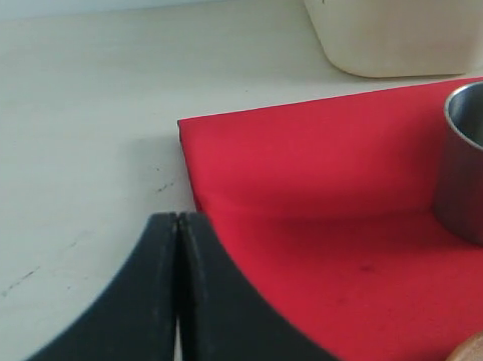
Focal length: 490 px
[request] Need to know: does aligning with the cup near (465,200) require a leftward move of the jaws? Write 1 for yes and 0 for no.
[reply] 0
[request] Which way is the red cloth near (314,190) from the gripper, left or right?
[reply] right
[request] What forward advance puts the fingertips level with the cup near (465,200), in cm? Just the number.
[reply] 15.9
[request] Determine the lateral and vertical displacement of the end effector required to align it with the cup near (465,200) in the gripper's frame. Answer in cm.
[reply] 17.1 right, 7.8 down
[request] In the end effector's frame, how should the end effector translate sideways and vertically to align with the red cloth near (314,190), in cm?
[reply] 9.6 right, 9.9 down
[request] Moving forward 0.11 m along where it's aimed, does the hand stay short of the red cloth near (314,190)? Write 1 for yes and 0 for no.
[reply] 1
